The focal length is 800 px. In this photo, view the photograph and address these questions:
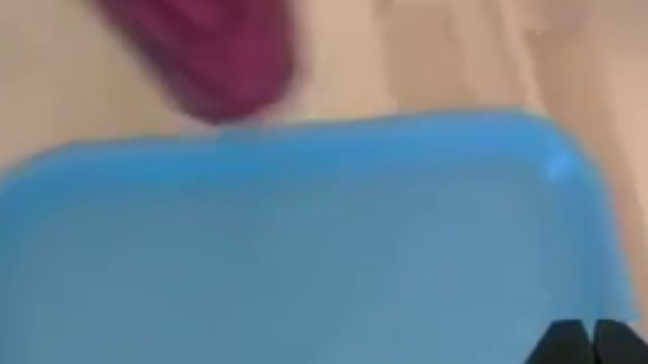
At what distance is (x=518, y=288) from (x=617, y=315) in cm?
5.9

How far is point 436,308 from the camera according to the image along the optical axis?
44.8 cm

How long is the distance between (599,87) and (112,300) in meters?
0.318

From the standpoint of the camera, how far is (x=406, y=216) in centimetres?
46.9

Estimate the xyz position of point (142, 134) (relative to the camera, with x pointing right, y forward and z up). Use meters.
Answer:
(-0.099, 0.487, 0.026)

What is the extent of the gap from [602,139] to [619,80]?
4.6 centimetres

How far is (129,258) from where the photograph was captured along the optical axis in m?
0.459

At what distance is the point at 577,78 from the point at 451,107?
0.088 m

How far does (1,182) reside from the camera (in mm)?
457

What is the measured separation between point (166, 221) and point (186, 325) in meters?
0.060

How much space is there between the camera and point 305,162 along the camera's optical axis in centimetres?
47.7

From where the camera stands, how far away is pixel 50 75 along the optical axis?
50.2 cm

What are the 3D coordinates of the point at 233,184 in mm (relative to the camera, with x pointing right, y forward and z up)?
(-48, 475, -2)

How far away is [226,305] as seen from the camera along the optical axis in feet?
1.473

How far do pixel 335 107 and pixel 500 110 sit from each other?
10.0 centimetres

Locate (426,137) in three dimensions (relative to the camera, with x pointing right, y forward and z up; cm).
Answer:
(6.2, 47.6, 2.6)

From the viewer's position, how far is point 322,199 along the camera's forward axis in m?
0.472

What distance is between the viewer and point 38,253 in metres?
0.460
